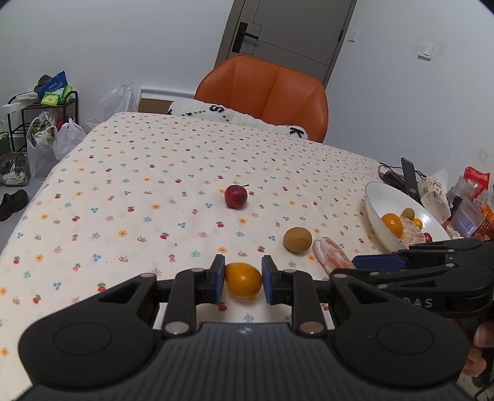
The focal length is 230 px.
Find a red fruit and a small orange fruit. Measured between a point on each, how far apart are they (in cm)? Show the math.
Red fruit: at (235, 194), depth ~ 24.2 cm
Small orange fruit: at (390, 219), depth ~ 25.6 cm
Gap in the image plane ~ 20.0 cm
Depth gap = 25.6 - 24.2 = 1.4 cm
Total distance = sqrt(gap in the image plane**2 + depth gap**2) = sqrt(20.0**2 + 1.4**2) = 20.0 cm
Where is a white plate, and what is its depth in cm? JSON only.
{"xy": [383, 199], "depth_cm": 33.9}
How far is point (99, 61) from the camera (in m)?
1.134
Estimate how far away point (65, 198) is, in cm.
18.3
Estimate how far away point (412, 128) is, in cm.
90.1
